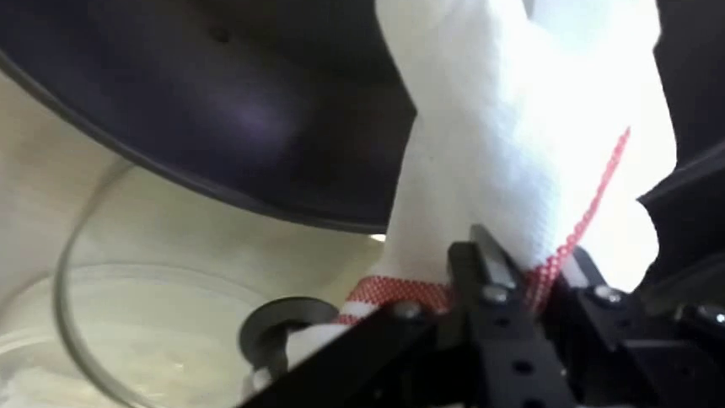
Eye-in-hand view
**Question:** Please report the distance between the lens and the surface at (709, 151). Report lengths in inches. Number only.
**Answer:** 8.0

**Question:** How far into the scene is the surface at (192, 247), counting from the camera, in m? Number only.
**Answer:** 0.385

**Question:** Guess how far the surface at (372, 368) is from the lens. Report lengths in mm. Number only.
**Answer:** 102

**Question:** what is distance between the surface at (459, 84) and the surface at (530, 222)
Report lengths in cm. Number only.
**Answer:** 3.6

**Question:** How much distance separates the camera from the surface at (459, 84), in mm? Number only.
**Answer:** 141

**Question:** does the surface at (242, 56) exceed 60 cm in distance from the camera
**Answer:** No.

